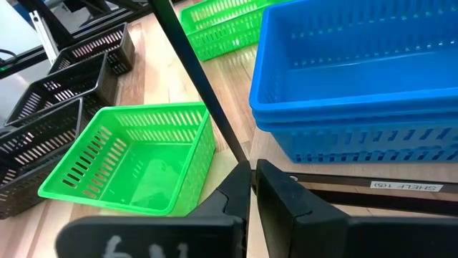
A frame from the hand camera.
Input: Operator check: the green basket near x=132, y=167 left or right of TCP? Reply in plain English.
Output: Relative to my fingers, the green basket near x=132, y=167 is on my left.
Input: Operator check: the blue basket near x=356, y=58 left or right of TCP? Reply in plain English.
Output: Relative to my fingers, the blue basket near x=356, y=58 is on my right.
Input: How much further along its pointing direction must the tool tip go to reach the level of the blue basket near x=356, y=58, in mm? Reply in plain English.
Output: Depth-wise, along the approach, the blue basket near x=356, y=58 lies in front of the fingers by 128 mm.
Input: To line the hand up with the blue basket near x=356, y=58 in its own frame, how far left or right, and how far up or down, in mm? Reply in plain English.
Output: In the gripper's frame, pointing the fingers straight at the blue basket near x=356, y=58 calls for a shift of 110 mm right and 43 mm up.
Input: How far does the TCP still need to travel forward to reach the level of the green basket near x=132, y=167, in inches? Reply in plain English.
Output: Depth-wise, along the approach, the green basket near x=132, y=167 lies in front of the fingers by 6.4 in.
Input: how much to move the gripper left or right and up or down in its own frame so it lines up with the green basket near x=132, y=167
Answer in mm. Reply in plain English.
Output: To line the gripper up with the green basket near x=132, y=167 in its own frame, it should move 134 mm left and 94 mm down.
